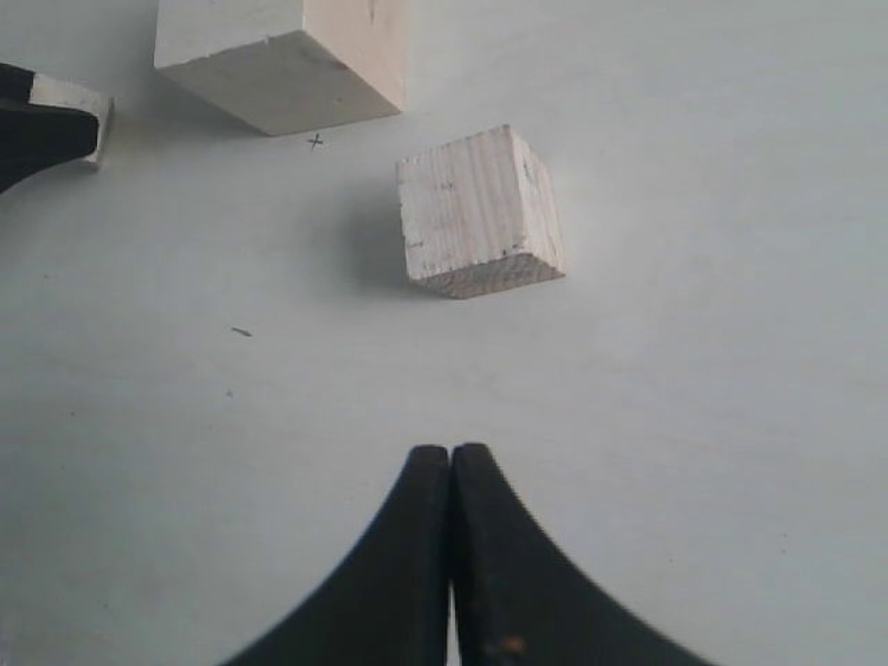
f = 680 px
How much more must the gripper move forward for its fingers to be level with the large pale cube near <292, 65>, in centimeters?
about 20.7 cm

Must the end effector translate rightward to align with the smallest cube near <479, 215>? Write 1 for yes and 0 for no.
1

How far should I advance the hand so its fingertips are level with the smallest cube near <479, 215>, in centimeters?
about 15.1 cm

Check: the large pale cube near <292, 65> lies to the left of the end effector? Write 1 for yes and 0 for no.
1

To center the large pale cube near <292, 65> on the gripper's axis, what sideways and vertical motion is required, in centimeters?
left by 6.2 cm and up by 6.8 cm

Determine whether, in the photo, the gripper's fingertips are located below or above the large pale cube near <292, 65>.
below

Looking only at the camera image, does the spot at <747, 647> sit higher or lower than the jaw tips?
lower

